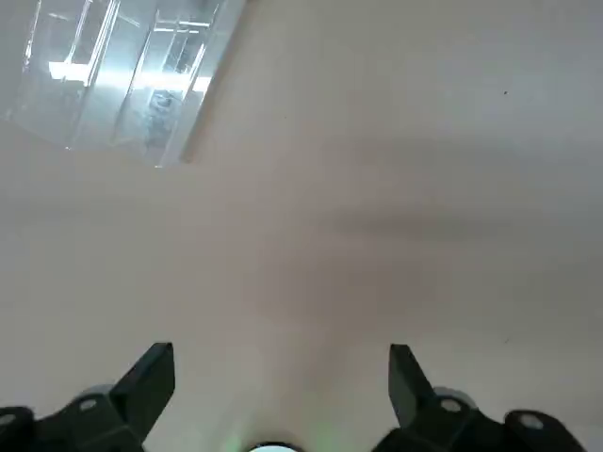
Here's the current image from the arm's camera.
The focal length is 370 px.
1. Find the depth of the spot at pixel <119, 190>.
Options: 0.822 m | 0.536 m | 1.261 m
0.536 m
2. Tell me the distance from the viewpoint to the spot at pixel <266, 313>.
Options: 0.398 m | 0.588 m
0.588 m
3. So how far away from us is the spot at pixel <324, 333> in this picture?
Options: 2.454 m | 0.597 m | 1.210 m | 4.977 m
0.597 m
